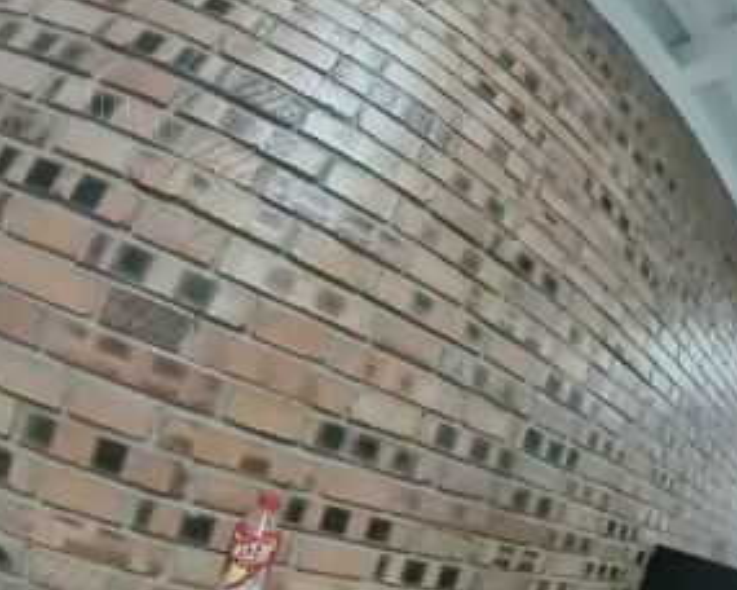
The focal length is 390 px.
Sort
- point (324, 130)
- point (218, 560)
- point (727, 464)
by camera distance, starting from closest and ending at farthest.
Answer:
point (218, 560), point (324, 130), point (727, 464)

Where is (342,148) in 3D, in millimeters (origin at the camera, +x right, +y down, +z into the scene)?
(-42, -228, 633)

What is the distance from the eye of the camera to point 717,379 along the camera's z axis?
1.022 m

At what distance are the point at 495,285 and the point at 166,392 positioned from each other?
1.797 ft

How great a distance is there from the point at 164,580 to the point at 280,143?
2.078ft

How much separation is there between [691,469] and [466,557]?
922 millimetres

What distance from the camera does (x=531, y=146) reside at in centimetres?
79.4

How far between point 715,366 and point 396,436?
4.032ft

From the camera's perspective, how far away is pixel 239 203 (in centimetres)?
56.2

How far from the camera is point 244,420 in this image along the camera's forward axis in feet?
1.653

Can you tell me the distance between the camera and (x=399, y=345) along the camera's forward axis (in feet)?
1.979

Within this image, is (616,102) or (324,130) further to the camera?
(616,102)

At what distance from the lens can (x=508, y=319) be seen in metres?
0.689

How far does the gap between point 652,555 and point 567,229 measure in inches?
37.97

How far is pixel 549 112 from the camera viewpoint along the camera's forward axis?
0.839 metres

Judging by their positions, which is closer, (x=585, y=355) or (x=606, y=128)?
(x=585, y=355)

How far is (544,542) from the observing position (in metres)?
0.637

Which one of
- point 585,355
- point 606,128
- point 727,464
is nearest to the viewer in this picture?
point 585,355

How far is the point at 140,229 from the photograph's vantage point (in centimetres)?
51.0

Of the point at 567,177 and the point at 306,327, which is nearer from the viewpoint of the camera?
the point at 306,327

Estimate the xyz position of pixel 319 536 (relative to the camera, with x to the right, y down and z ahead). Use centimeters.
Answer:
(-8.4, 34.4, 49.8)

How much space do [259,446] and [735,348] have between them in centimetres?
166.9

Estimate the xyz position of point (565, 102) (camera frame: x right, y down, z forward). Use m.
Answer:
(0.437, -0.484, 0.871)
